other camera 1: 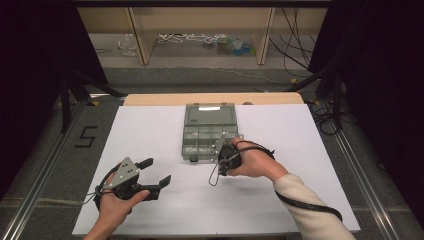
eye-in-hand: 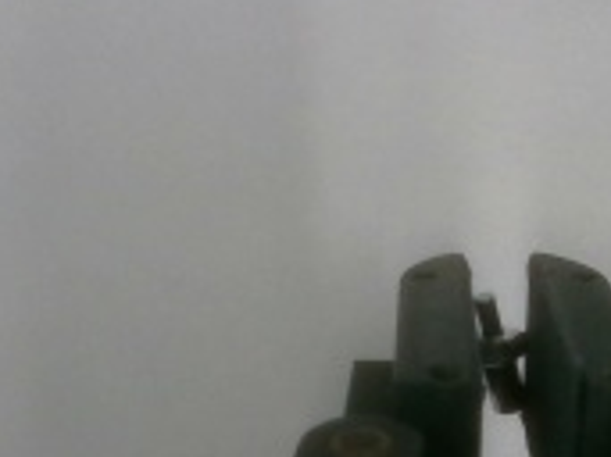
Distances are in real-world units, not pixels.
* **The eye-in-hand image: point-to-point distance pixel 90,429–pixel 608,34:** 119 millimeters
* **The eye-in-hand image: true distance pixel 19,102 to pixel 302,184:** 53 millimeters
